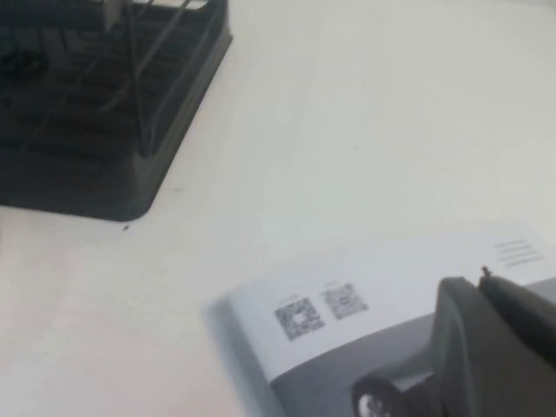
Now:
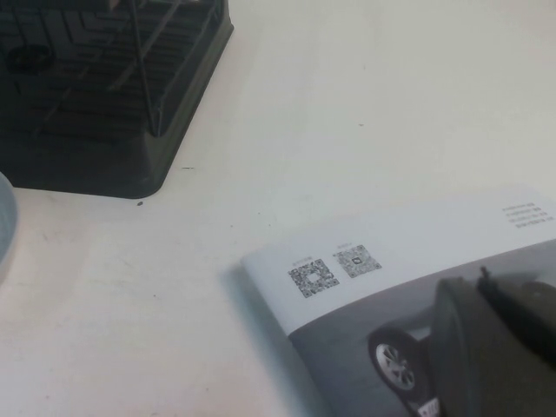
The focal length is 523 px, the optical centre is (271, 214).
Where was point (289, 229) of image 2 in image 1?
[278, 261]
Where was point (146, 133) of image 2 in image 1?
[136, 154]
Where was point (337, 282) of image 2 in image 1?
[323, 324]
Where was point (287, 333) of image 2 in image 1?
[269, 379]
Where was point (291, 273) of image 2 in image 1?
[276, 312]
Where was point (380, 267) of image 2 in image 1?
[367, 308]
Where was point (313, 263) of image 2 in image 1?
[299, 302]
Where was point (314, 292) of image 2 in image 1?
[299, 334]
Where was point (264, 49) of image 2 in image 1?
[262, 61]
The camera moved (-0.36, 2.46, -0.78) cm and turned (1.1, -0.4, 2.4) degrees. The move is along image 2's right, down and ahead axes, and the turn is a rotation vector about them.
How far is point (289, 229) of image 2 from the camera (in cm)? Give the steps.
Same point in image 1: (278, 261)
Lens distortion: small
With the camera's turn undone = (278, 261) rotated by (-1.1, 0.4, -2.4) degrees = (284, 271)
Disparity in y = 271 − 229 = 42 px
Pixels from centre = 271 − 214 = 57 px
Depth = (focal length × move down − pixels from centre × move ahead) ÷ disparity = (523 × 2.46 − 57 × (-0.78)) ÷ 42 = (1286.58 − (-44.46)) ÷ 42 = 1331.04 ÷ 42 = 31.7 cm
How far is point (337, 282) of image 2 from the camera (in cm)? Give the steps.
Same point in image 1: (323, 324)
Lens distortion: small
With the camera's turn undone = (323, 324) rotated by (-1.1, 0.4, -2.4) degrees = (332, 332)
Disparity in y = 332 − 282 = 50 px
Pixels from centre = 332 − 214 = 118 px
Depth = (focal length × move down − pixels from centre × move ahead) ÷ disparity = (523 × 2.46 − 118 × (-0.78)) ÷ 50 = (1286.58 − (-92.04)) ÷ 50 = 1378.62 ÷ 50 = 27.6 cm
